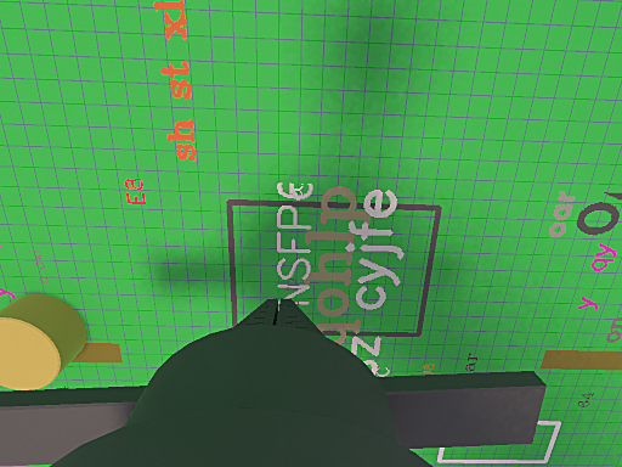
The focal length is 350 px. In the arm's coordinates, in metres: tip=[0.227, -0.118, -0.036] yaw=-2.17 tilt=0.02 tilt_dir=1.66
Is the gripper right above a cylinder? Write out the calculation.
Cylinder: at (38, 341)
Where the gripper would land: (283, 274)
Error right in the picture ≈ -0.104 m
Error up in the picture ≈ -0.018 m
Picture right, in the arm's axes = (cos(yaw), sin(yaw)) = (cos(-2.17), sin(-2.17)) = (-0.564, -0.826)
Picture up, in the arm's axes = (-sin(yaw), cos(yaw)) = (0.826, -0.564)
Move = error right × picture right + error up × picture up = -0.104 × (-0.564, -0.826) + (-0.018) × (0.826, -0.564) = (0.044, 0.096) m
New position = tip + move = (0.227, -0.118) + (0.044, 0.096) = (0.271, -0.022) m
Distance to move = √(0.044² + 0.096²) = 0.106 m
Lined up (within 0.02 m)? 0.106 ≥ 0.02, so no
